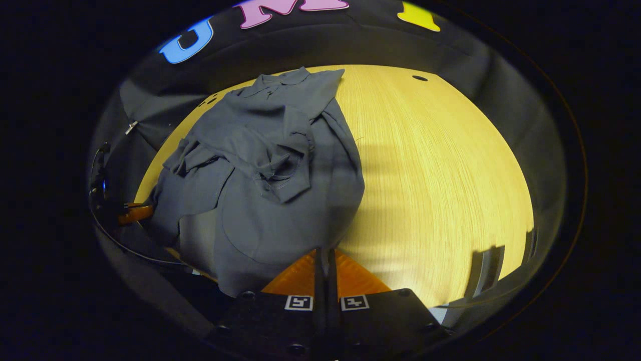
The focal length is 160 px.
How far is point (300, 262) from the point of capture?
0.362 ft

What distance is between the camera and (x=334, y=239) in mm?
143

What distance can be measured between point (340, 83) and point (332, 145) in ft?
0.980

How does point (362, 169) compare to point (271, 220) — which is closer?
point (271, 220)

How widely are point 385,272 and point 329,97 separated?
33.6cm

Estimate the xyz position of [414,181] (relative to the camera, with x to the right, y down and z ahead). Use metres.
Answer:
(0.111, -0.005, 0.169)

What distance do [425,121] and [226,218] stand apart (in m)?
0.356

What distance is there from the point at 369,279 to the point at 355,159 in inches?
5.75

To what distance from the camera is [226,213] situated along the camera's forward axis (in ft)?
0.562

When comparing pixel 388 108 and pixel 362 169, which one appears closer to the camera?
pixel 362 169

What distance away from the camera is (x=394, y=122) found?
0.235 m

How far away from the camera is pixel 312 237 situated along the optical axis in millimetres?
145

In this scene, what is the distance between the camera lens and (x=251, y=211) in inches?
6.59

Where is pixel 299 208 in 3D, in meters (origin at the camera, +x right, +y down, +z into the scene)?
(-0.023, 0.028, 0.164)

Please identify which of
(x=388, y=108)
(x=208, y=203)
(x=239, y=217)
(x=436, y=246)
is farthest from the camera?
(x=388, y=108)

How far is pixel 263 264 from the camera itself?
13.3cm

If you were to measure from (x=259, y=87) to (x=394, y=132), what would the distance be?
1.450 ft

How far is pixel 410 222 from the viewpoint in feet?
0.475

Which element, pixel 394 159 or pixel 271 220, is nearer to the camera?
pixel 271 220

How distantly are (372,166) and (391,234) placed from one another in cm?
9.5

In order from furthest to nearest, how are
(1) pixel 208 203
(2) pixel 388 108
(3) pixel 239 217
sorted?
(2) pixel 388 108, (1) pixel 208 203, (3) pixel 239 217

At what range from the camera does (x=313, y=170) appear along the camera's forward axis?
7.42 inches

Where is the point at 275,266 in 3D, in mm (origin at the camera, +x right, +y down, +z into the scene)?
(-43, 88, 130)
